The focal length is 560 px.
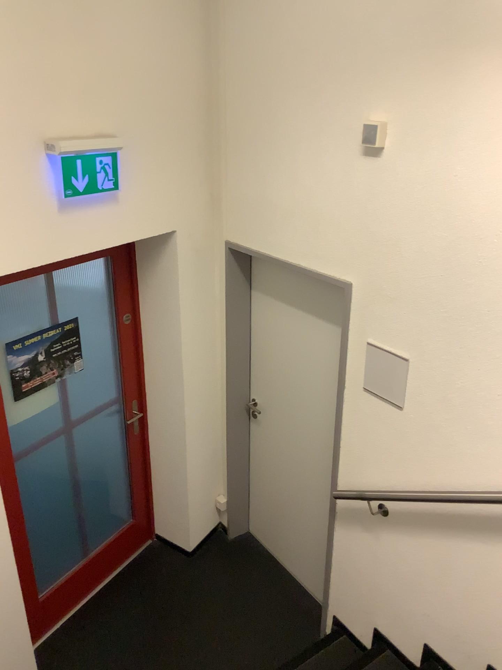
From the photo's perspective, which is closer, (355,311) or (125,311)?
(355,311)

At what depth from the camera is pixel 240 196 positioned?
281 centimetres

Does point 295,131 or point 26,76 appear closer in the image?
point 26,76

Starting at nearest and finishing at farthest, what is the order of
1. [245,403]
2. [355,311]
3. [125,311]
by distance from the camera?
[355,311] → [125,311] → [245,403]

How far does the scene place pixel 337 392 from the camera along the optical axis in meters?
2.68

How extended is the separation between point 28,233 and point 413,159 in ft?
4.65

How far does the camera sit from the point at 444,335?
1.96m

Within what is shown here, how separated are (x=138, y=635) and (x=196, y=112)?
277 centimetres

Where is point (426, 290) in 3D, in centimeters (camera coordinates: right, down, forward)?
(63, -13, 198)

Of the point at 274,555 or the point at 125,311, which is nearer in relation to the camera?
the point at 125,311

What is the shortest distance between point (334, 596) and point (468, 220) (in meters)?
2.05

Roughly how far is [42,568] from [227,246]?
204cm

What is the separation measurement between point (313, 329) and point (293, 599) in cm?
163

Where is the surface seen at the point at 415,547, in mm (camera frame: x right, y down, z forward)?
(687, 909, 2303)

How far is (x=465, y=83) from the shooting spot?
5.58 ft

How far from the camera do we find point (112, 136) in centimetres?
231

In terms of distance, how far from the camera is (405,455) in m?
2.24

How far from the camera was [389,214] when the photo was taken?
6.75 ft

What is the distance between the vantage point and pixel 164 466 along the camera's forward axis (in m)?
3.41

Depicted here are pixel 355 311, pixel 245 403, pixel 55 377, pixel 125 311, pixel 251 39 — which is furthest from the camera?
pixel 245 403

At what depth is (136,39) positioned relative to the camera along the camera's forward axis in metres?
2.32

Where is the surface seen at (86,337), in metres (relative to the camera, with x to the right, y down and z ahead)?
(-0.98, 0.06, 3.34)

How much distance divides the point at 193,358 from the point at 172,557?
1.37m
